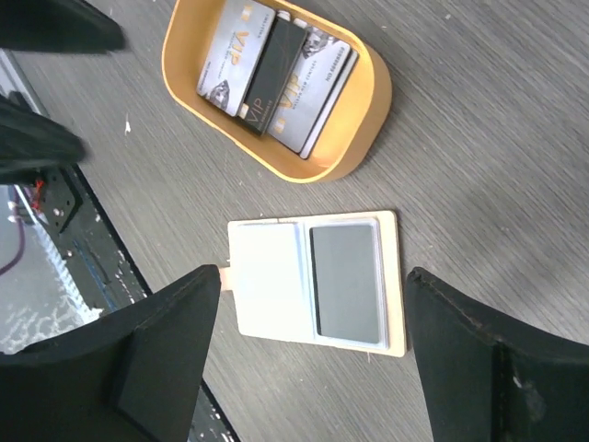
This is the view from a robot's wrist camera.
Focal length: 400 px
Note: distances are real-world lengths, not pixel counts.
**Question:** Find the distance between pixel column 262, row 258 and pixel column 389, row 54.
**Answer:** 7.3 in.

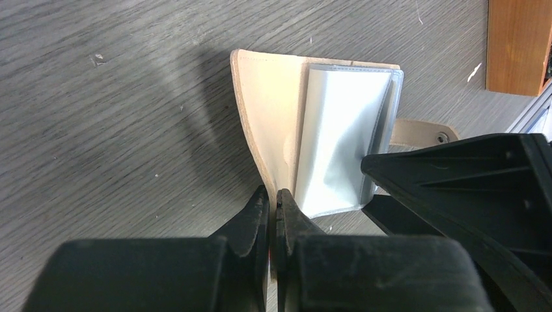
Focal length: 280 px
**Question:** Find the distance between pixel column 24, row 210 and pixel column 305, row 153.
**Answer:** 5.1 in.

